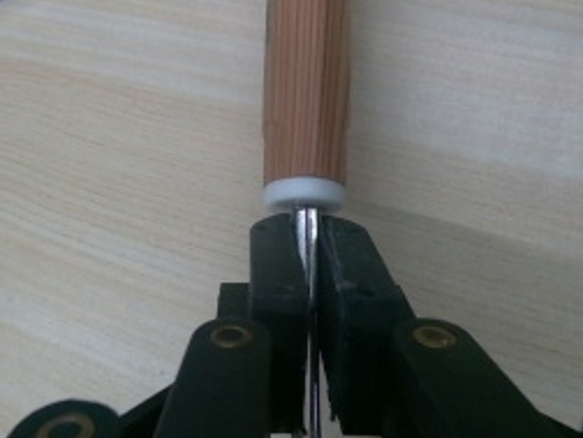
- Report the depth value at the spot at pixel x=399, y=274. I need it in cm. Format: JSON
- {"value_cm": 12.4}
- Report the depth value at the handle located at x=304, y=66. I need it in cm. Format: JSON
- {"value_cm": 9.3}
- Report the depth value at the spot at pixel x=341, y=117. I need it in cm. Format: JSON
- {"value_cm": 9.6}
- Report the depth value at the spot at pixel x=445, y=307. I need it in cm. Format: JSON
- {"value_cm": 12.1}
- Report the depth value at the spot at pixel x=572, y=161. I need it in cm. Format: JSON
- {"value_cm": 12.0}
- Report the depth value at the spot at pixel x=468, y=144. I need it in cm. Format: JSON
- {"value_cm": 12.6}
- The spot at pixel x=119, y=128 is how far from the camera (cm)? Format: JSON
- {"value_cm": 14.8}
